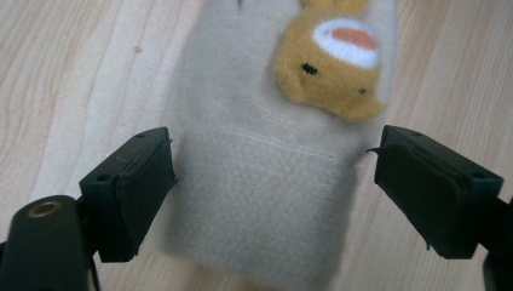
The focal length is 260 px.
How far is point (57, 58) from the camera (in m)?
0.134
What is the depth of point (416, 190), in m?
0.074
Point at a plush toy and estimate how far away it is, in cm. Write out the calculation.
Position in the image: (327, 67)
Edges: (276, 60), (379, 60)
Apparent size = 379 - 276 = 103 px
True size ≈ 3.5 cm
Distance = focal length · true size / apparent size = 260 · 3.5 / 103 = 8.8 cm
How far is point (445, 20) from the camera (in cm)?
16.1
